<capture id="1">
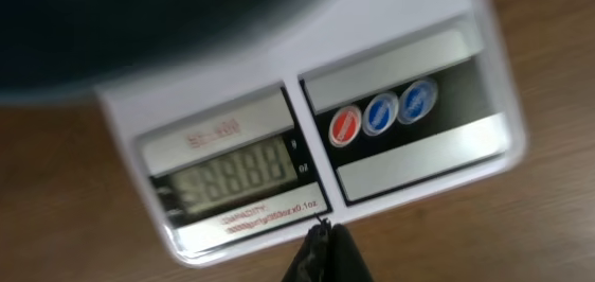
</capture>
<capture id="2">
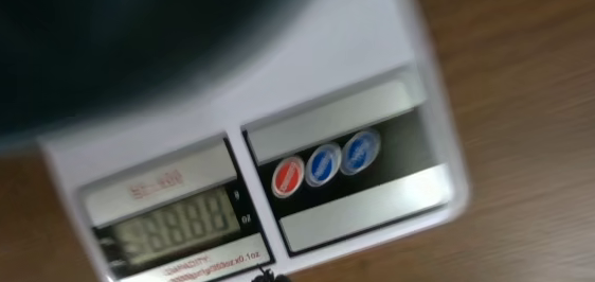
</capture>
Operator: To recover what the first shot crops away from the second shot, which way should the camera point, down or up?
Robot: up
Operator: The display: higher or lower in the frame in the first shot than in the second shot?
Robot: higher
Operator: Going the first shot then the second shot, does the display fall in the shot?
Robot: yes
